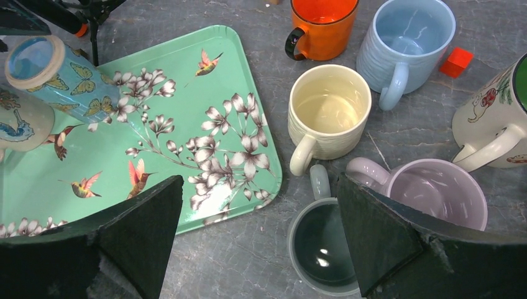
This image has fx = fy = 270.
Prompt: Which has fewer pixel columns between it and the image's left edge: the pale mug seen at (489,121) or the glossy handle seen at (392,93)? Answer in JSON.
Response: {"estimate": "the glossy handle"}

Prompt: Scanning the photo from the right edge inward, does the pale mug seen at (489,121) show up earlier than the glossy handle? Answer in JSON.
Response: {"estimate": "yes"}

